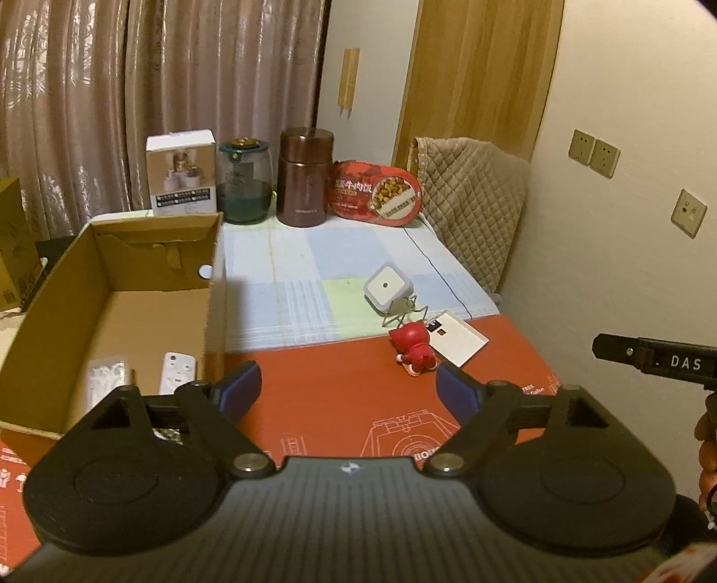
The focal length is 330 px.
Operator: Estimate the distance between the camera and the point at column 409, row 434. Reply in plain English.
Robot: Along the camera's viewing axis, the point at column 409, row 434 is 34.4 cm out.
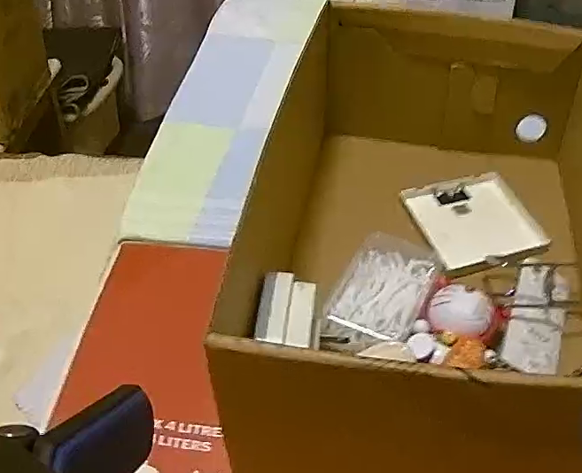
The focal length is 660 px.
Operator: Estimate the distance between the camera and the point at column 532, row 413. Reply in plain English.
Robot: Along the camera's viewing axis, the point at column 532, row 413 is 24.7 cm out.
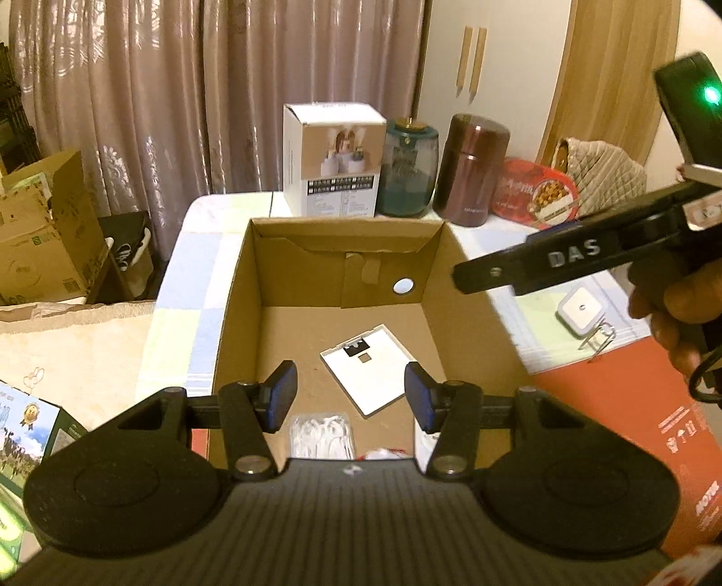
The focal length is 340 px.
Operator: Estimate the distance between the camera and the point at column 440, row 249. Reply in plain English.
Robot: Along the camera's viewing axis, the point at column 440, row 249 is 36.7 cm out.
